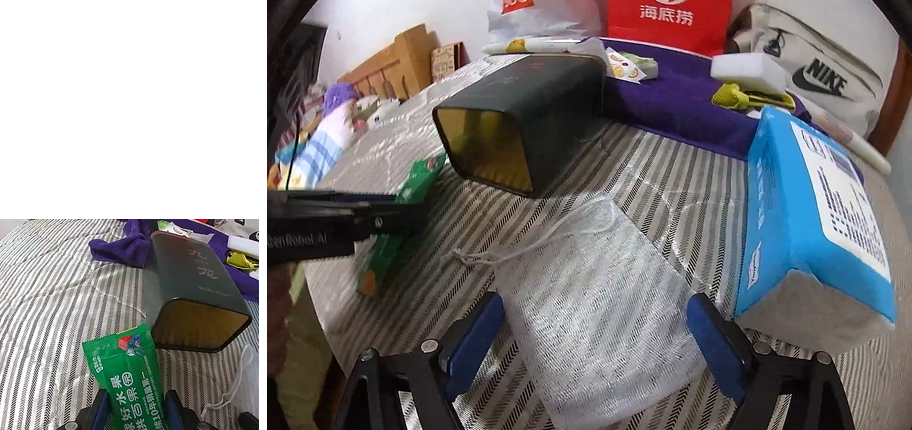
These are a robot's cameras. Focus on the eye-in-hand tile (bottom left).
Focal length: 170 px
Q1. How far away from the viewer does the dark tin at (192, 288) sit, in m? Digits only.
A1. 0.111

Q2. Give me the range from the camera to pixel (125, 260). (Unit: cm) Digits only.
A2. 21.4

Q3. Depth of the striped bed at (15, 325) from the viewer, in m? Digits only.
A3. 0.145

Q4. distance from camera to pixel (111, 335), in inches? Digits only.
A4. 5.3

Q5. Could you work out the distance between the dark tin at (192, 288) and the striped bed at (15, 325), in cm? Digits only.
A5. 16.3

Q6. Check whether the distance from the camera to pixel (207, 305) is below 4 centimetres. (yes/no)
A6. No

